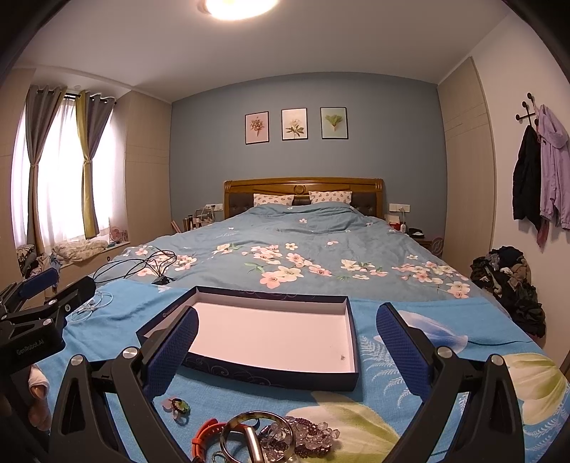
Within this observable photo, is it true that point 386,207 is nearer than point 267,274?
No

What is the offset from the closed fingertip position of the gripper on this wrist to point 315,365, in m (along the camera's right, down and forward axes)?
(0.036, 0.116, 0.119)

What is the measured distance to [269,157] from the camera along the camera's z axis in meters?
2.379

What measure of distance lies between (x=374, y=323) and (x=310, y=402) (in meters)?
0.185

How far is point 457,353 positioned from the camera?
216 millimetres

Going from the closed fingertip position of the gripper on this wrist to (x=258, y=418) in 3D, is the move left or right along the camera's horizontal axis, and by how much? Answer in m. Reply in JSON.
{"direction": "left", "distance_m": 0.027}

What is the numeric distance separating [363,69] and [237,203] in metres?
2.244

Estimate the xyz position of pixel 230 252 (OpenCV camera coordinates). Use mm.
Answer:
(-225, 23, 866)

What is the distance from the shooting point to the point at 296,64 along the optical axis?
184.0 centimetres

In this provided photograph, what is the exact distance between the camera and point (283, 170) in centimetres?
238.6

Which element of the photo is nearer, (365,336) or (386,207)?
(365,336)

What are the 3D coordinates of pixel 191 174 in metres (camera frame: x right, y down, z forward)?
(-1.256, -0.960, 2.621)

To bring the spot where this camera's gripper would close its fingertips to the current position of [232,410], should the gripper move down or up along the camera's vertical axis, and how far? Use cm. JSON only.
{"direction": "down", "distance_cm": 13.6}

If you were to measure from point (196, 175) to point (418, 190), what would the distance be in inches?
108.44

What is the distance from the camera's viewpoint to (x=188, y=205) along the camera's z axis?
2740mm

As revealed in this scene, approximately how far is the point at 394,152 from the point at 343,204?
3.056ft

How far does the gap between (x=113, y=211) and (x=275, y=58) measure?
8.505ft

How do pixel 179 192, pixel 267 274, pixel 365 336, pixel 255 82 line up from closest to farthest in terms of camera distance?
pixel 365 336 → pixel 267 274 → pixel 255 82 → pixel 179 192

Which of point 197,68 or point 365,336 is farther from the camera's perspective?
point 197,68

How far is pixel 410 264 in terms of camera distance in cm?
86.5

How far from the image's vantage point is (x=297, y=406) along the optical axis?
18.6 cm

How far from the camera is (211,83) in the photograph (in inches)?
82.99

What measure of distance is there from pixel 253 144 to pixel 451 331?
8.481ft

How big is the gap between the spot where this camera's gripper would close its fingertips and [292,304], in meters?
0.266

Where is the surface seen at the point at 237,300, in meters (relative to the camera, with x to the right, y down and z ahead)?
(-0.093, 0.103, 0.403)

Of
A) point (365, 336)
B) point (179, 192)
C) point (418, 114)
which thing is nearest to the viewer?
point (365, 336)

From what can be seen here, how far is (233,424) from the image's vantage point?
141mm
